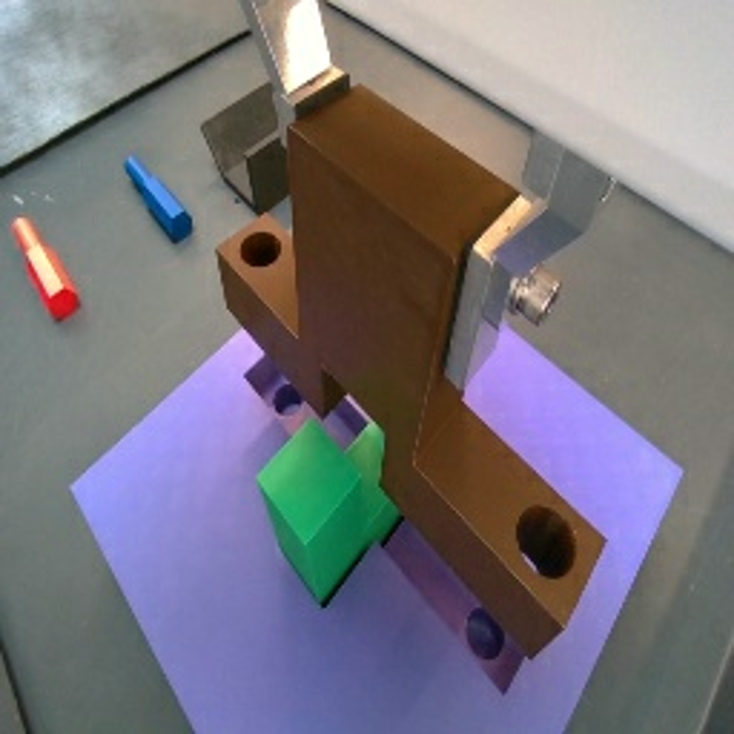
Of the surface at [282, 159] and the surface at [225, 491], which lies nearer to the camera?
The closer one is the surface at [225, 491].
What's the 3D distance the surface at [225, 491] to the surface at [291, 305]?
Just about 87 millimetres.
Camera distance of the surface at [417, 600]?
The camera is 207 millimetres from the surface at [417, 600].
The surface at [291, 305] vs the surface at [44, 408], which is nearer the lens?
The surface at [291, 305] is in front.
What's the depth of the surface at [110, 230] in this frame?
Roughly 414 millimetres from the viewpoint.
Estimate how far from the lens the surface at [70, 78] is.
Estimated at 479 millimetres.
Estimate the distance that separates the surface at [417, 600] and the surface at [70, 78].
About 536 millimetres apart.
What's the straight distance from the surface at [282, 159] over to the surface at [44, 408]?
roughly 242 millimetres
